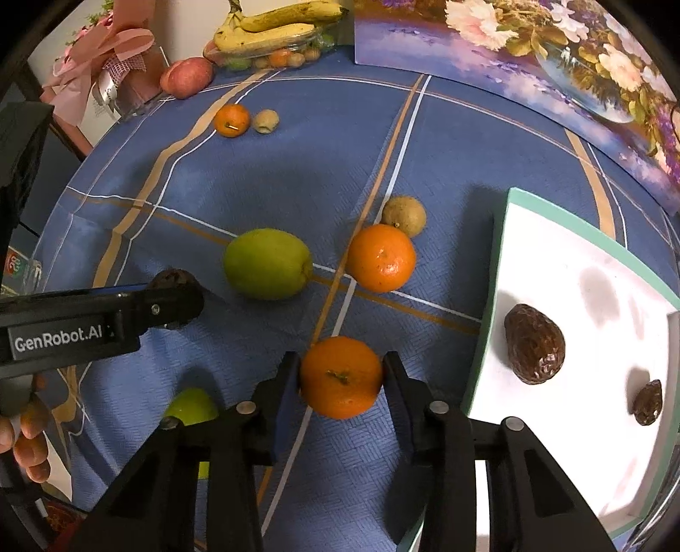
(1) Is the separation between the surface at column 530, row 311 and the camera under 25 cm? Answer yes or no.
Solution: yes
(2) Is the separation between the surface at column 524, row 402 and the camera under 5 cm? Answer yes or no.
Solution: no
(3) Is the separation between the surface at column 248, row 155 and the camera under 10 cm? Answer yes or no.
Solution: no
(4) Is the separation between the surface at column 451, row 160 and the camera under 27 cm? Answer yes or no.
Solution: yes
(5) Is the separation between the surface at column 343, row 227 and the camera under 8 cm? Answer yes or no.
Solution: no
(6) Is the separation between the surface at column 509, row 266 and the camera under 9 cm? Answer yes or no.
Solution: no
